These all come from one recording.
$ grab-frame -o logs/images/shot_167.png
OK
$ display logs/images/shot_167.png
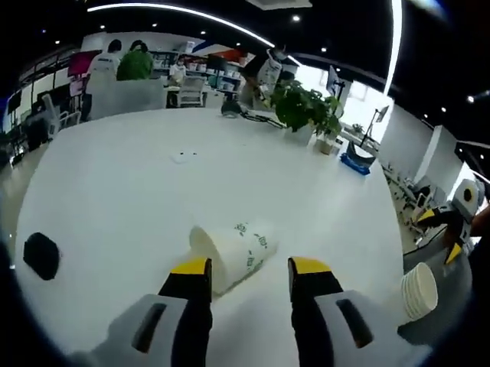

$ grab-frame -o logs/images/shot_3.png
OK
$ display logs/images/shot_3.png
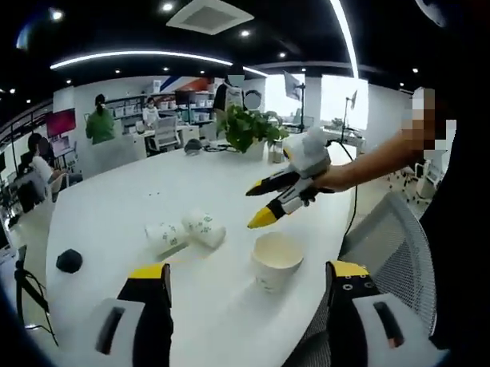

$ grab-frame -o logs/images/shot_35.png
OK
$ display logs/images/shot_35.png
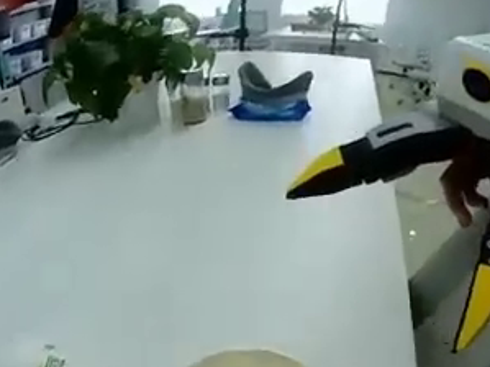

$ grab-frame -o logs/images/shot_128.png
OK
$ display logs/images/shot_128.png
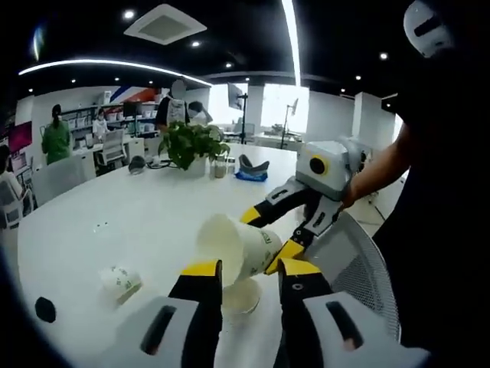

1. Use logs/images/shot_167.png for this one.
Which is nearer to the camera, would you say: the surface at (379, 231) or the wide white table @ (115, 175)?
the wide white table @ (115, 175)
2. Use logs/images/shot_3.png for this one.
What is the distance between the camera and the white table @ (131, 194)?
around 55.8 centimeters
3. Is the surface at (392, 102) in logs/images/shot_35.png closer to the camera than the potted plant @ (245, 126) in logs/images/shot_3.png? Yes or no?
no
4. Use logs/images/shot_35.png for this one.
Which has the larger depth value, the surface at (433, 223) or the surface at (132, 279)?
the surface at (433, 223)
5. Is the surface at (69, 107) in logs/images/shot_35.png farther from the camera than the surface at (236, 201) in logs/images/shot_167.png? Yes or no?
yes
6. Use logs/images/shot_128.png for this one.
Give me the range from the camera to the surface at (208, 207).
around 57.6 centimeters
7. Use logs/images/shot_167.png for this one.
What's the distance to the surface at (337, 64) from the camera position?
around 343.3 centimeters
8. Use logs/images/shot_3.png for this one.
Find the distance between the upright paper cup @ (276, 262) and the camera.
around 20.1 centimeters
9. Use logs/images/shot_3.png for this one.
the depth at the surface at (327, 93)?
around 459.7 centimeters
